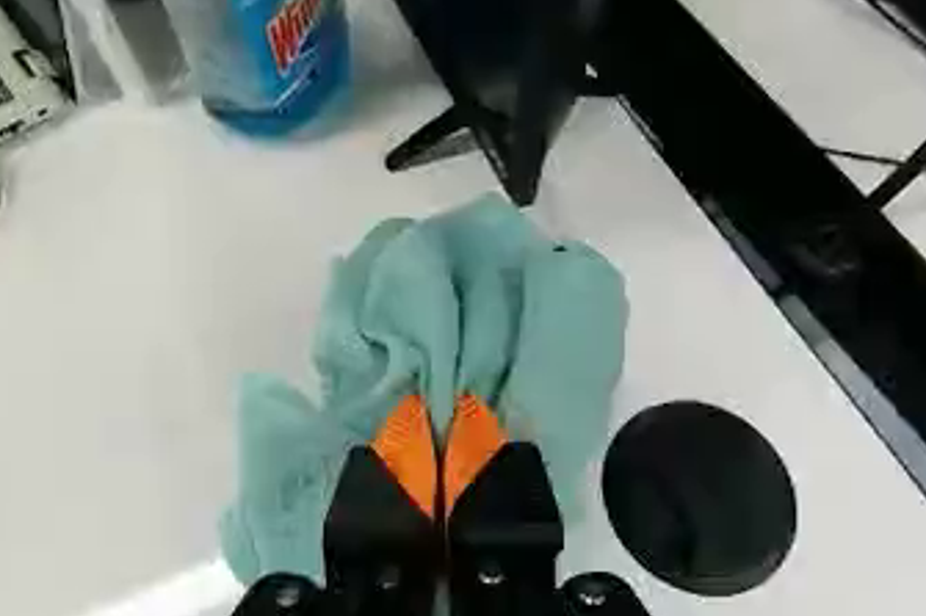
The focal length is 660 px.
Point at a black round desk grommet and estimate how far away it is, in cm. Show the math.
Pixel: (700, 498)
Opposite edges: (661, 575), (740, 417)
Apparent size = sqrt((740 - 661)^2 + (575 - 417)^2) = 177 px
True size: about 8.8 cm
Depth = focal length * true size / apparent size = 660 * 8.8 / 177 = 32.8 cm
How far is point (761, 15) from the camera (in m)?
0.46
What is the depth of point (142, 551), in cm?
30.4
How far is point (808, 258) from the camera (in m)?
0.38
